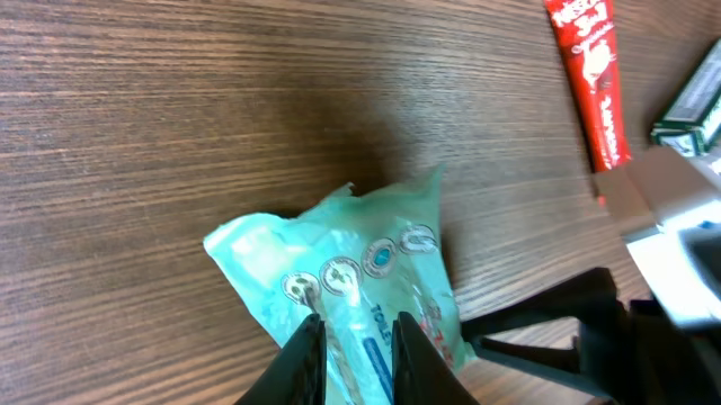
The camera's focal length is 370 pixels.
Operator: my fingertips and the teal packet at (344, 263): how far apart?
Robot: 3.1 centimeters
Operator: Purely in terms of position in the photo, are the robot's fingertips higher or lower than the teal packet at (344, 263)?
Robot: lower
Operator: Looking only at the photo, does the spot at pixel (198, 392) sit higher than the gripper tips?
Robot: no
